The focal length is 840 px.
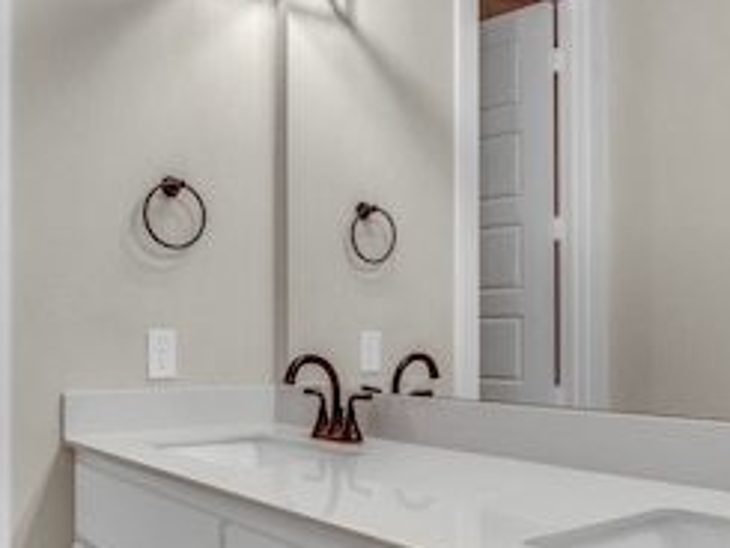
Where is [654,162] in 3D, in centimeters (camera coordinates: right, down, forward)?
(45, -17, 135)

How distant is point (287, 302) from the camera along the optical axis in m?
2.08

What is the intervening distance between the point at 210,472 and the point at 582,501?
566 mm

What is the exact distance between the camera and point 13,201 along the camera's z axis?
5.74 feet

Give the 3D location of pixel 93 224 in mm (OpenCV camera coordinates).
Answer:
(-605, -104, 1856)

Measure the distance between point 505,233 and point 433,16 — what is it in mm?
554

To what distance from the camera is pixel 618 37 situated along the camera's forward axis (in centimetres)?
140

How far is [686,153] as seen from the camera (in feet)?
4.29

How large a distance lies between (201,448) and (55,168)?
26.9 inches

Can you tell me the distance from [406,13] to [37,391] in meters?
1.16

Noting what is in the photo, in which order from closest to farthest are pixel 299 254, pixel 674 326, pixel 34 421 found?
pixel 674 326 → pixel 34 421 → pixel 299 254

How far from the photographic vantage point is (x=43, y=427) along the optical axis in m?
1.75

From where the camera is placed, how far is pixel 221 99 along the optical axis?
2.09 meters

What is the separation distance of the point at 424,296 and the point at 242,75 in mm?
762

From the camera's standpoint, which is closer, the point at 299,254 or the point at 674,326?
the point at 674,326

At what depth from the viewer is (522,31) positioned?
1.61 metres

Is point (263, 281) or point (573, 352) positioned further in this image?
point (263, 281)

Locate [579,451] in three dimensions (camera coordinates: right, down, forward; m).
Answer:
(0.36, 0.31, 1.43)

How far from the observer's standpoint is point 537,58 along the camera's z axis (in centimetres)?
158

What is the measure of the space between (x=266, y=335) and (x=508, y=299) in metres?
0.73

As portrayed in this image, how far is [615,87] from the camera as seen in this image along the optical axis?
141 cm

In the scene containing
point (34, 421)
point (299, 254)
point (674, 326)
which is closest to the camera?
point (674, 326)
